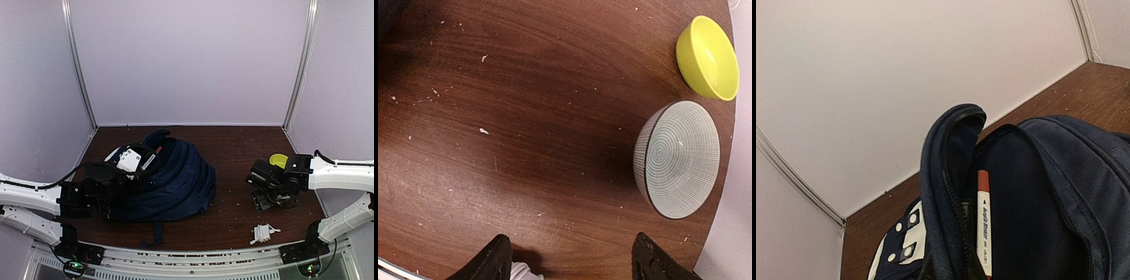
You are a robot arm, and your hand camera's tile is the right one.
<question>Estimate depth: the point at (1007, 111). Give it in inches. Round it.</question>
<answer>27 inches</answer>
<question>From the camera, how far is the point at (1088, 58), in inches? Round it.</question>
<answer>27 inches</answer>
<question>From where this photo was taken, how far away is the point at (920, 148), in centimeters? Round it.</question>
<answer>66 centimeters</answer>
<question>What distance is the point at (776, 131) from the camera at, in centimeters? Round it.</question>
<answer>52 centimeters</answer>
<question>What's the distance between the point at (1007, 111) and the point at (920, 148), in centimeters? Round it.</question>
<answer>32 centimeters</answer>
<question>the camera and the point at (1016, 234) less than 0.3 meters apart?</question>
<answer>yes</answer>
